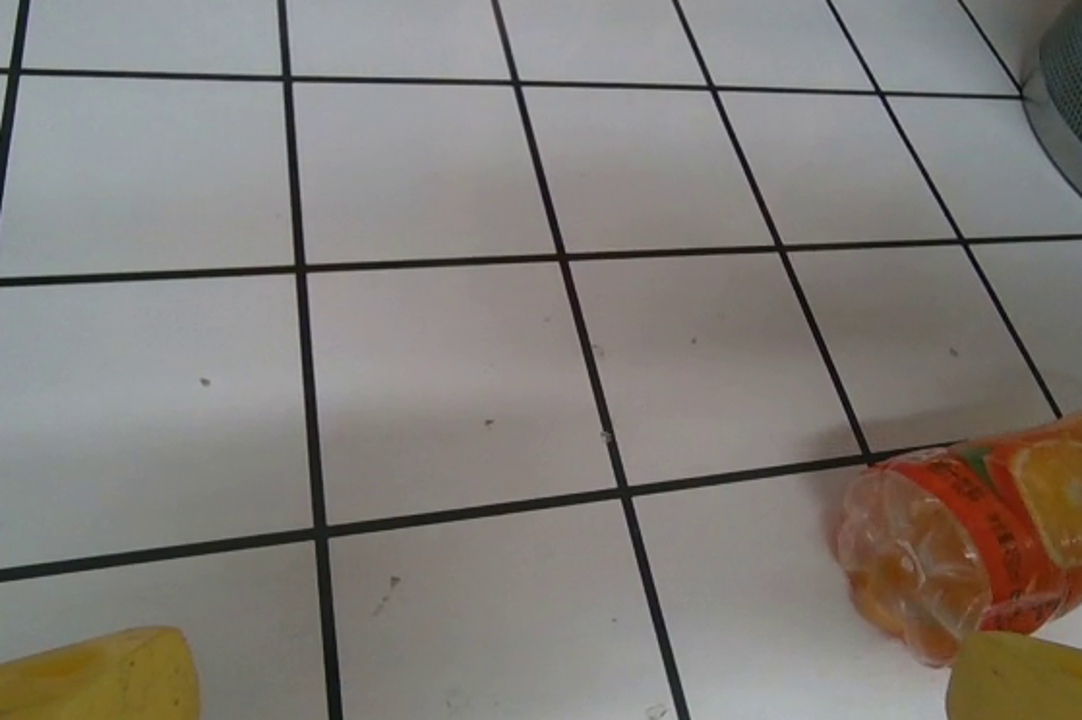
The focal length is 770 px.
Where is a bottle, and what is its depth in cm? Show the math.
Position in the image: (976, 535)
Endpoints: (1000, 437), (1052, 615)
Size in pixels = √((1052 − 1000)² + (615 − 437)²) = 185 px
True size ≈ 5.4 cm
Depth = focal length × true size ÷ size in pixels = 770 × 5.4 ÷ 185 = 22.5 cm
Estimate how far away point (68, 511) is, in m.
0.221
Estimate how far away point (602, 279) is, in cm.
30.4
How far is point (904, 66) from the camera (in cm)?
42.2
